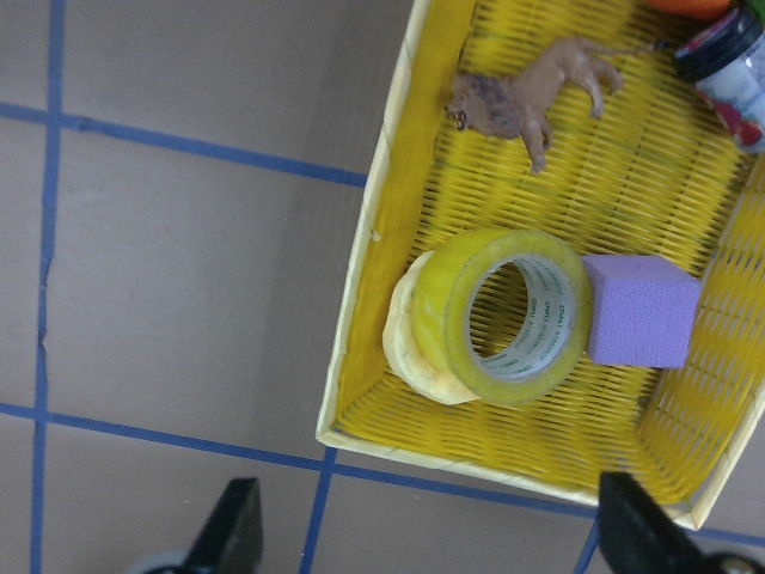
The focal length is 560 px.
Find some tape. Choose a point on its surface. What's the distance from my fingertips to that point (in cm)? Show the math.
Where the fingertips would meet: pixel (426, 488), depth: about 16.0 cm
Tape: pixel (540, 358), depth: about 36.5 cm
Ahead = object depth - fingertip depth = 36.5 - 16.0 = 20.5 cm
Right of the fingertips: about 9.1 cm
Down from the fingertips: about -1.2 cm
Straight-line distance = sqrt(ahead^2 + right^2 + down^2) = sqrt(20.5^2 + 9.1^2 + (-1.2)^2) = 22.5 cm
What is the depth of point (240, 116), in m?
0.383
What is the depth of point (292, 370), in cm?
44.0
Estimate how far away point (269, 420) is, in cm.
45.4
